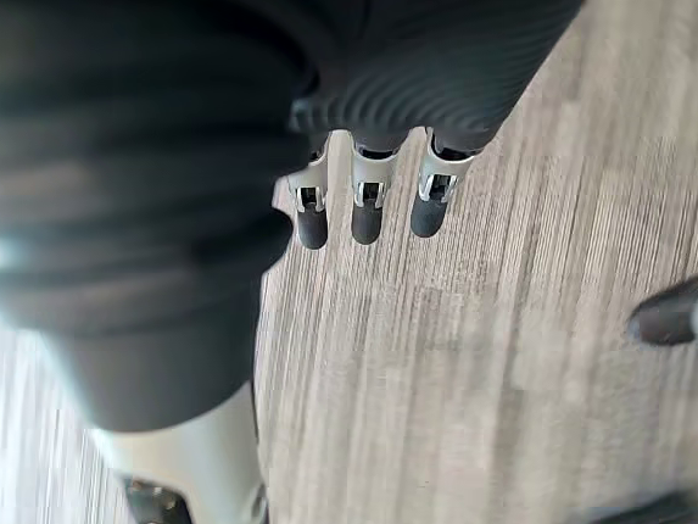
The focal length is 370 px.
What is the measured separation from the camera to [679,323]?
0.452m

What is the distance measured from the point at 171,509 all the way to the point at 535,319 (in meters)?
0.573

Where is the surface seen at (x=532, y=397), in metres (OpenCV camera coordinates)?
(0.271, 0.201, 0.547)

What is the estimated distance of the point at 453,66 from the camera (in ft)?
0.249

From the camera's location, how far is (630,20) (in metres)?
0.505

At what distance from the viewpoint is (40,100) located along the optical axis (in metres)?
0.040

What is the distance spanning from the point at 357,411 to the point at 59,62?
0.688 meters

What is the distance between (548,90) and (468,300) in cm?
32.5

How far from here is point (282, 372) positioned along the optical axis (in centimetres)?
73.4

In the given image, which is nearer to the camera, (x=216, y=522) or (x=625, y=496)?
(x=216, y=522)

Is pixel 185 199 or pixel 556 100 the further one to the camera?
pixel 556 100

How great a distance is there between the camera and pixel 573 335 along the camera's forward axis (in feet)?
1.735

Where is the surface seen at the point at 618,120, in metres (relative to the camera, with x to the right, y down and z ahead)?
(0.364, -0.192, 0.510)

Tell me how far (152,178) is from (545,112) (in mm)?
620

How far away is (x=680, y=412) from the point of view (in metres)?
0.478

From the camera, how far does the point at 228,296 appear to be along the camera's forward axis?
6.1 centimetres

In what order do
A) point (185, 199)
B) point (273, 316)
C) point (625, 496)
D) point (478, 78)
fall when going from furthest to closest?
point (273, 316) > point (625, 496) > point (478, 78) > point (185, 199)

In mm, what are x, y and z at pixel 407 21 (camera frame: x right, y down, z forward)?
(10, -41, 64)

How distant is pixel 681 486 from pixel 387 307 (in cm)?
45.1

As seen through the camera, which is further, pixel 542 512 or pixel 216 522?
pixel 542 512

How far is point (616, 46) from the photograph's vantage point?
0.511 meters

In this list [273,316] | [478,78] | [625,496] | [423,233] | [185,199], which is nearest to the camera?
[185,199]

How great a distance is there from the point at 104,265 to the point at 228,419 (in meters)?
0.036
